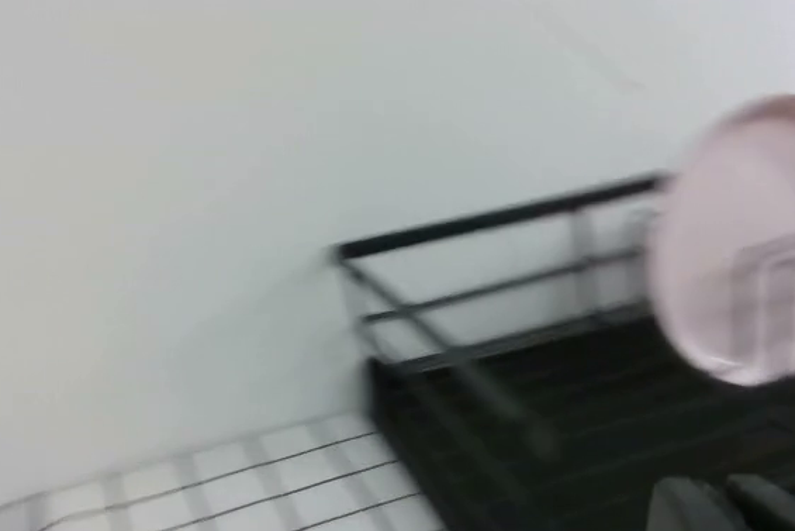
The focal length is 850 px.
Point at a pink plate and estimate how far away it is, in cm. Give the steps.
Location: (754, 186)
Edge pixels: (740, 111), (740, 383)
Size in the image = 383 - 111 = 272 px
Actual size ≈ 16.4 cm
Distance from the camera = focal length × actual size / size in the image = 850 × 16.4 / 272 = 51.2 cm
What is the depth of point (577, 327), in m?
0.678
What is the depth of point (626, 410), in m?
0.579
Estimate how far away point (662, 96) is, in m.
0.642
